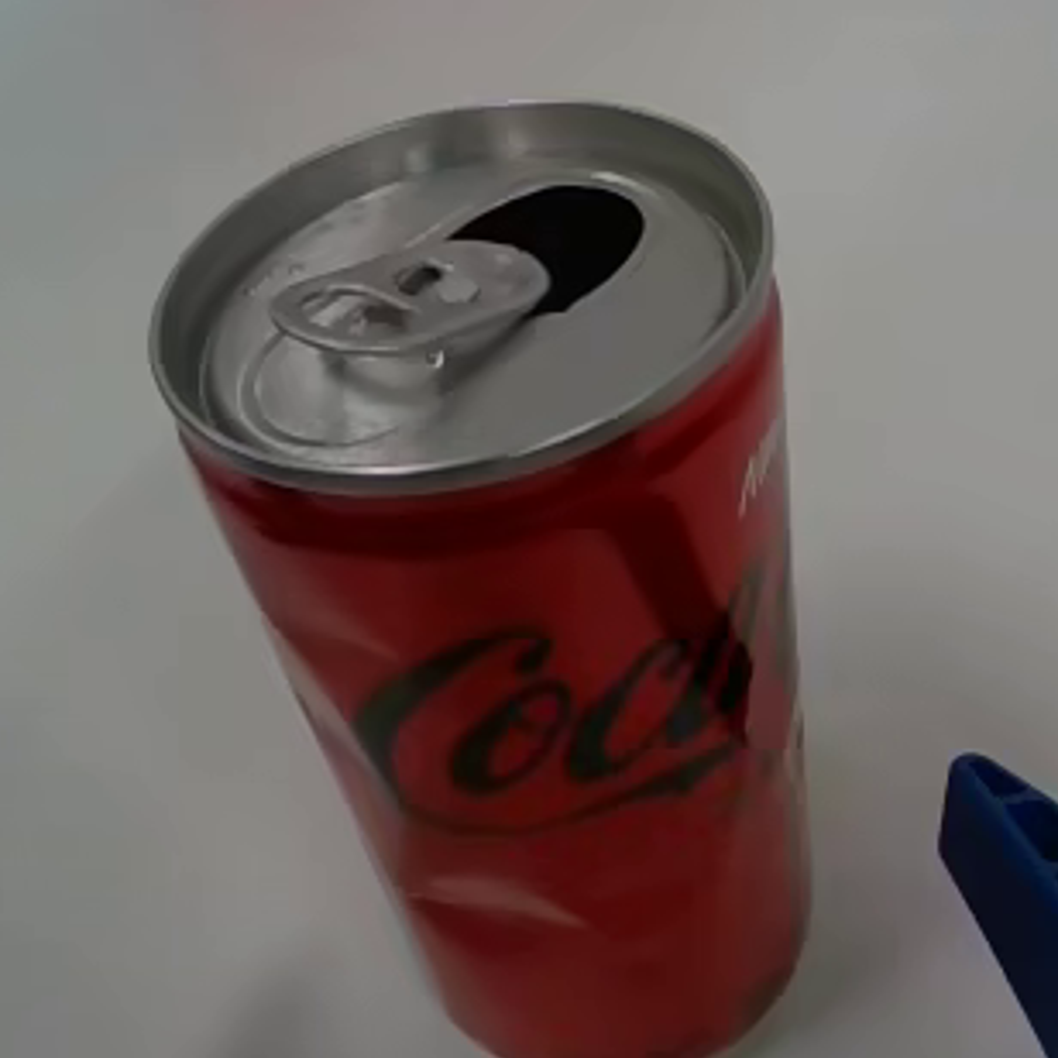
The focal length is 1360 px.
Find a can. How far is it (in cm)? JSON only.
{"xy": [503, 695], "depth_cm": 11.0}
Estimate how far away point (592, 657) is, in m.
0.108
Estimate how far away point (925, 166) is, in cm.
29.1
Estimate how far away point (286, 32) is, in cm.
41.8
